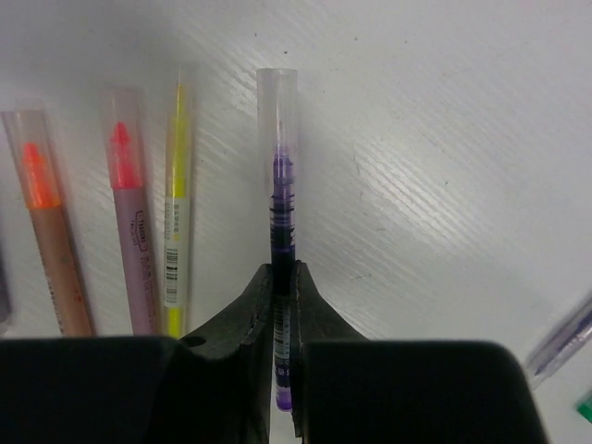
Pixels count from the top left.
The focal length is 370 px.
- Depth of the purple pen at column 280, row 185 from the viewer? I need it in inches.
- 5.3 inches
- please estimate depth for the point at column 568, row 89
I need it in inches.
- 6.0 inches
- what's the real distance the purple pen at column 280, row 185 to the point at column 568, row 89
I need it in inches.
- 5.1 inches
